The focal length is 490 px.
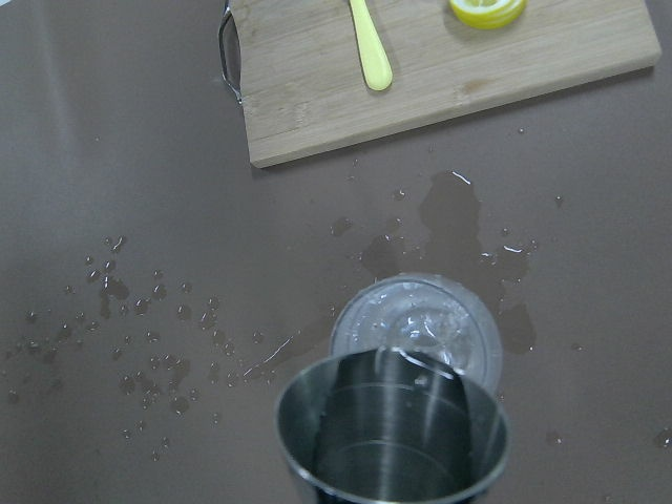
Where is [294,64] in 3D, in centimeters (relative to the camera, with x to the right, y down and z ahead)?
(-3.7, -16.7, 42.9)

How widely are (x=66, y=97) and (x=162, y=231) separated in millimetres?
199

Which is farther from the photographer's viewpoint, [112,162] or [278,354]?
[112,162]

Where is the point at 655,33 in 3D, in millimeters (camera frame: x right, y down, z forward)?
(243, -169, 368)

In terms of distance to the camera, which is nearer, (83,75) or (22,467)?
(22,467)

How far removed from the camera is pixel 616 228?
356 mm

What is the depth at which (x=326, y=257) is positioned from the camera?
16.25 inches

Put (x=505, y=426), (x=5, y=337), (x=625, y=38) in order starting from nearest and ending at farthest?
(x=505, y=426) → (x=625, y=38) → (x=5, y=337)

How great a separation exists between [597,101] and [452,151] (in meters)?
0.114

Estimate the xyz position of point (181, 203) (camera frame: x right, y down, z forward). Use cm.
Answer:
(-14.6, -4.9, 46.0)

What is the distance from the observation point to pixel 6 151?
0.530 meters

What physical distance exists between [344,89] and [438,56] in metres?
0.080

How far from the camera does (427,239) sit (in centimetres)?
39.2

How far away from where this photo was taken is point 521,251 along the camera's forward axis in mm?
371

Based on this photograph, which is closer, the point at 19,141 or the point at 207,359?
the point at 207,359

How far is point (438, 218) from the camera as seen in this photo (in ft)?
1.286

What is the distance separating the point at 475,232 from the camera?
383 mm

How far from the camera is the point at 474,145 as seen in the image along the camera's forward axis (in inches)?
15.48

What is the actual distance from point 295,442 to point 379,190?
0.232m

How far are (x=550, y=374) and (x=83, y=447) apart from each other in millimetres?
410

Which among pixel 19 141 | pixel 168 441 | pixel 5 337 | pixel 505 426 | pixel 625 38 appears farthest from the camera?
pixel 19 141

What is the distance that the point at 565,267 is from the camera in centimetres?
36.2

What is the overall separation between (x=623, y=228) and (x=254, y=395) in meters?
0.315
